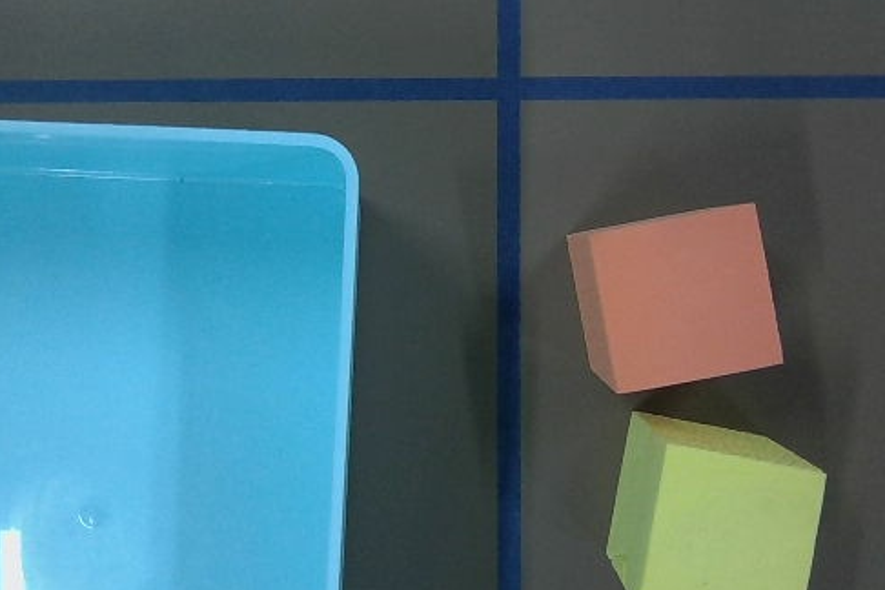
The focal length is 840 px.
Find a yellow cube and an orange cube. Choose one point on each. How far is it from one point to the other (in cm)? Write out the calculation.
Yellow cube: pixel (711, 525), depth ≈ 31.4 cm
Orange cube: pixel (676, 294), depth ≈ 31.4 cm
Gap across the image ≈ 8.7 cm
Depth gap = 31.4 - 31.4 = 0.0 cm
Distance = sqrt(gap across the image^2 + depth gap^2) = sqrt(8.7^2 + 0.0^2) = 8.7 cm
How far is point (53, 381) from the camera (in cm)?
37.9
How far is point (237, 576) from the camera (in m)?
0.377
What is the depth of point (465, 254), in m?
0.375
